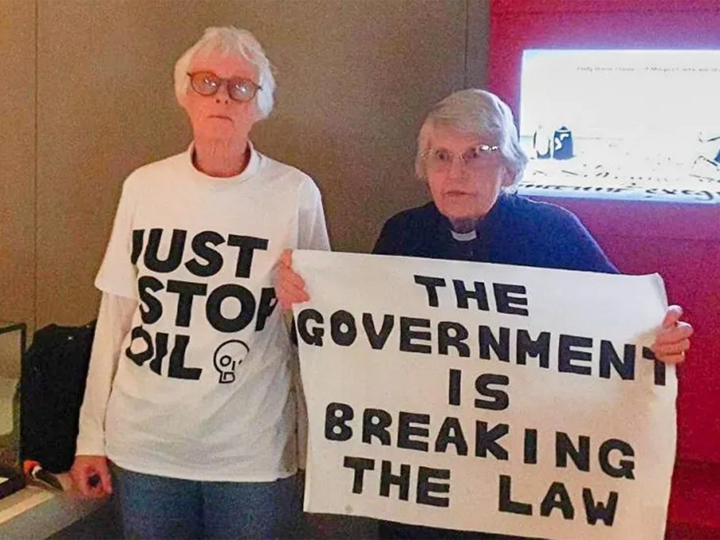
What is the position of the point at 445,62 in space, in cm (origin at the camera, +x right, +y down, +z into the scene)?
(20, -48, 231)

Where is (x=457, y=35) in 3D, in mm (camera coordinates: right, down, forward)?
(225, -539, 2299)

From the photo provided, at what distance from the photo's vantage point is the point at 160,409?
189 cm

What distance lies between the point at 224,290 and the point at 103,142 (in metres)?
0.96

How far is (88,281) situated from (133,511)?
939 millimetres

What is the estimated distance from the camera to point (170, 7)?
2524mm

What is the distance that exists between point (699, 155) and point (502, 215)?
473 mm

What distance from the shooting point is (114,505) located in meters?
2.25

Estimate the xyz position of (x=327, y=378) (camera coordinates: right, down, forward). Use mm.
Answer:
(-61, 203, 1873)

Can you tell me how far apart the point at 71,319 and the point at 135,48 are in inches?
29.9

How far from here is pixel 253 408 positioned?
1896 mm

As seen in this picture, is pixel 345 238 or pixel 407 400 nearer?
pixel 407 400

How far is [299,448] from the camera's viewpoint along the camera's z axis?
200 centimetres

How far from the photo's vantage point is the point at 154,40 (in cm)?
255

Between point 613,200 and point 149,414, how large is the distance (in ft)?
3.35

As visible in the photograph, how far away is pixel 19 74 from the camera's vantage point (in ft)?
8.81

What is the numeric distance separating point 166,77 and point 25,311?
0.79m

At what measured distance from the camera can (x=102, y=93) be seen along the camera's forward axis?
2.61 m

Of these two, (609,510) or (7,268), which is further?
(7,268)

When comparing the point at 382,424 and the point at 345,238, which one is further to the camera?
the point at 345,238

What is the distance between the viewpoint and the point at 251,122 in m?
1.92
